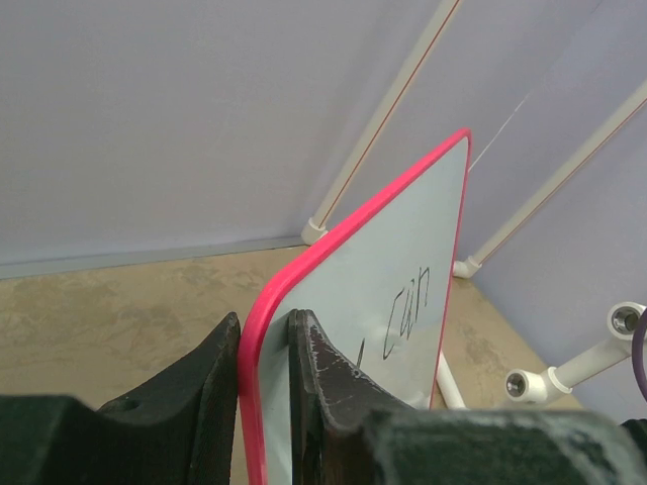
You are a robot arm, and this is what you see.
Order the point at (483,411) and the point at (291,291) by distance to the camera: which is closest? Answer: the point at (483,411)
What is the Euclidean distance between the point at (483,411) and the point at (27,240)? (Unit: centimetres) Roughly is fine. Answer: around 60cm
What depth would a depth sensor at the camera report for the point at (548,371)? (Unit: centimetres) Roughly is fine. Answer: around 53cm
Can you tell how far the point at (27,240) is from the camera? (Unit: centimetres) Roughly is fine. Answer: around 50cm
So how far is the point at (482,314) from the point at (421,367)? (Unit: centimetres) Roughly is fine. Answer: around 60cm
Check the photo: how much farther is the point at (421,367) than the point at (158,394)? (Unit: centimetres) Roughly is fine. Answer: around 28cm
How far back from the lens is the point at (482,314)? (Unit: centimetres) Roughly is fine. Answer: around 90cm
